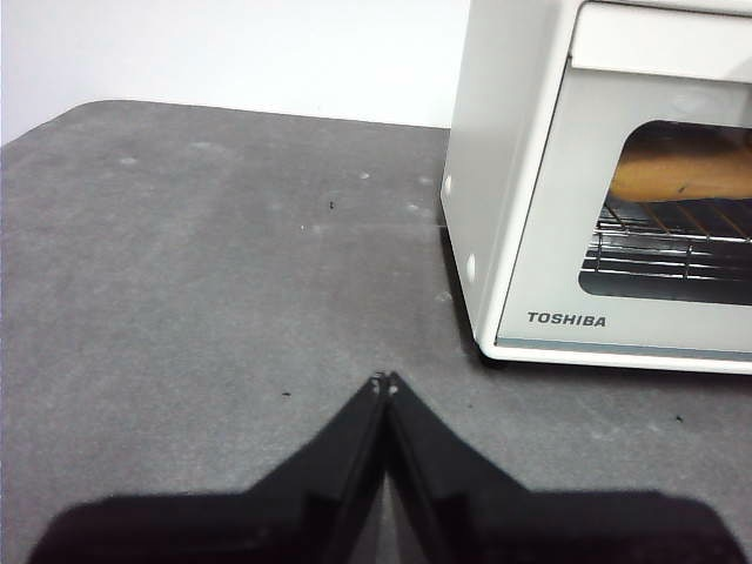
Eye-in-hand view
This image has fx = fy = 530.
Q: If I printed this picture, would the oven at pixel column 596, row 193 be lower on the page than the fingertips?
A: no
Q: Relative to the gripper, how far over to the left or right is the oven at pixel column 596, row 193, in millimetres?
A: right by 89 mm
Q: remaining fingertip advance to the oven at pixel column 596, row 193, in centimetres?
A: 12.1 cm
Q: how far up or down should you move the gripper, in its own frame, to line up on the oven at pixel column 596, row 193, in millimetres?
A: up by 27 mm
